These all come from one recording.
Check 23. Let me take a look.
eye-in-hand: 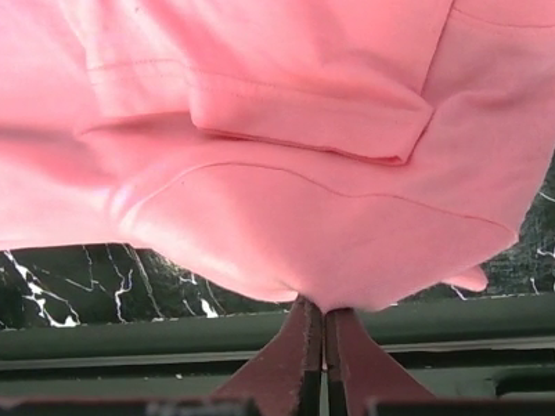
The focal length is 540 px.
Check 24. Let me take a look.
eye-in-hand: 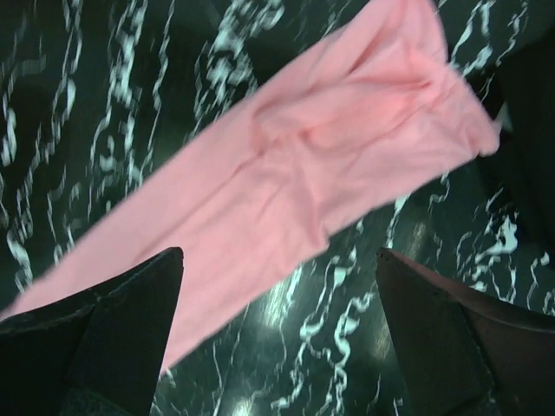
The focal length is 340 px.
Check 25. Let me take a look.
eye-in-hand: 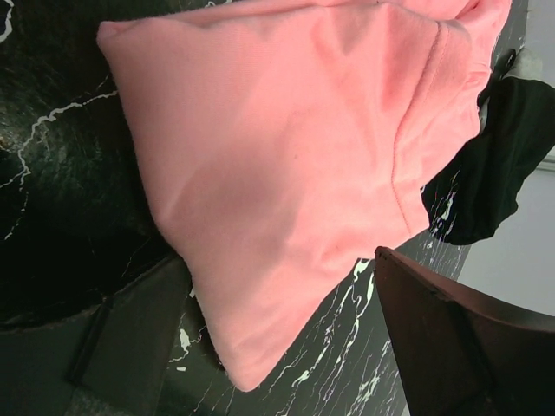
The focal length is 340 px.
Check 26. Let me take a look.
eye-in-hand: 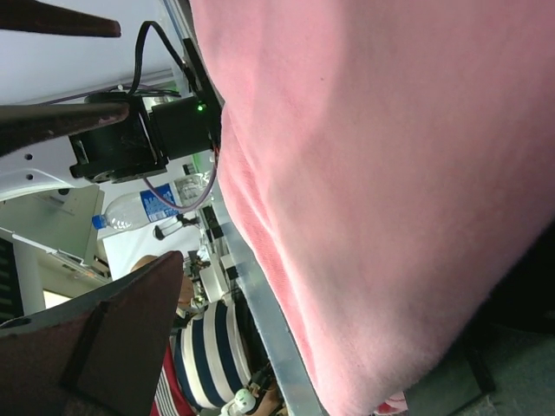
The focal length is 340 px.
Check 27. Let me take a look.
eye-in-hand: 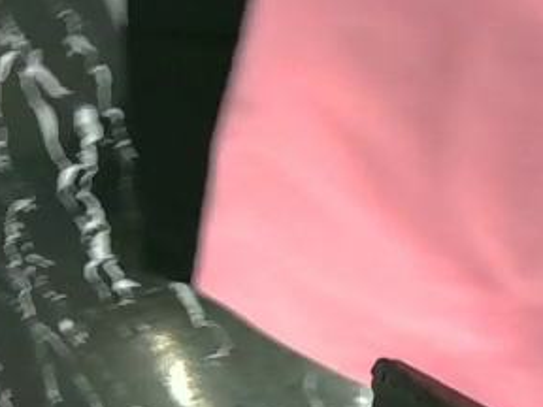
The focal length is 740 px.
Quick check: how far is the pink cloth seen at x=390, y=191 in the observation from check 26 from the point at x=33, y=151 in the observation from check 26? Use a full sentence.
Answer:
The point at x=33, y=151 in the observation from check 26 lies at a distance from the pink cloth seen at x=390, y=191 in the observation from check 26 of about 342 mm.
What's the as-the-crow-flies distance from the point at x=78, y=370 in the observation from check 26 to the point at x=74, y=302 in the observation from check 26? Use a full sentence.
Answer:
The 3D distance between the point at x=78, y=370 in the observation from check 26 and the point at x=74, y=302 in the observation from check 26 comes to 21 mm.
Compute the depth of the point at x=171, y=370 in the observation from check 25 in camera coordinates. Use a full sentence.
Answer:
Seen from the camera, the point at x=171, y=370 in the observation from check 25 lies at a depth of 99 mm.
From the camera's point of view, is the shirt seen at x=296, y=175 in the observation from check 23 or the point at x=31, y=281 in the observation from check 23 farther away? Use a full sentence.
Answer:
Of the point at x=31, y=281 in the observation from check 23 and the shirt seen at x=296, y=175 in the observation from check 23, the one with the larger depth is the point at x=31, y=281 in the observation from check 23.
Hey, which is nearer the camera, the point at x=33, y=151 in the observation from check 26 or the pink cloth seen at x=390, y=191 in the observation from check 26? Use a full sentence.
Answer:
Between the point at x=33, y=151 in the observation from check 26 and the pink cloth seen at x=390, y=191 in the observation from check 26, the one that comes first in depth is the pink cloth seen at x=390, y=191 in the observation from check 26.
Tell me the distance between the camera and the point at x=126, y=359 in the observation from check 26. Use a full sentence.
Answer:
Along the camera's viewing axis, the point at x=126, y=359 in the observation from check 26 is 95 mm out.
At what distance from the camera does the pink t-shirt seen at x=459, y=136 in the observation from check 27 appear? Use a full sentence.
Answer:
The estimated depth of the pink t-shirt seen at x=459, y=136 in the observation from check 27 from the camera is 261 mm.
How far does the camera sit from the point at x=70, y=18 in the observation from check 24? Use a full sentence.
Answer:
The estimated depth of the point at x=70, y=18 in the observation from check 24 from the camera is 342 mm.
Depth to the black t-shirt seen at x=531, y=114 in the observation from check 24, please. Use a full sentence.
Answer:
The range from the camera to the black t-shirt seen at x=531, y=114 in the observation from check 24 is 303 mm.
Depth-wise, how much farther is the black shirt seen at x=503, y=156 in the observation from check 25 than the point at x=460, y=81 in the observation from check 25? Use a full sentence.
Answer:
How much farther the black shirt seen at x=503, y=156 in the observation from check 25 is than the point at x=460, y=81 in the observation from check 25 from the camera: 233 mm.
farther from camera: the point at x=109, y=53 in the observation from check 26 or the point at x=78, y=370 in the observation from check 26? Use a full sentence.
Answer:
Comparing how far the point at x=109, y=53 in the observation from check 26 and the point at x=78, y=370 in the observation from check 26 are from the camera, the farther is the point at x=109, y=53 in the observation from check 26.
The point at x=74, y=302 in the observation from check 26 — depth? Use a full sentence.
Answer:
Along the camera's viewing axis, the point at x=74, y=302 in the observation from check 26 is 88 mm out.
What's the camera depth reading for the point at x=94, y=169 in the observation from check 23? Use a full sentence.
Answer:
The range from the camera to the point at x=94, y=169 in the observation from check 23 is 271 mm.
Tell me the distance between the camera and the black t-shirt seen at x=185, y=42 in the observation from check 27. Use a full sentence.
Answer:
In camera coordinates, the black t-shirt seen at x=185, y=42 in the observation from check 27 has a depth of 322 mm.
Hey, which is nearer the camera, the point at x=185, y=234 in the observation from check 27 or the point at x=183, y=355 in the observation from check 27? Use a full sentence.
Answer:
Comparing the point at x=185, y=234 in the observation from check 27 and the point at x=183, y=355 in the observation from check 27, the smaller distance from the camera belongs to the point at x=185, y=234 in the observation from check 27.
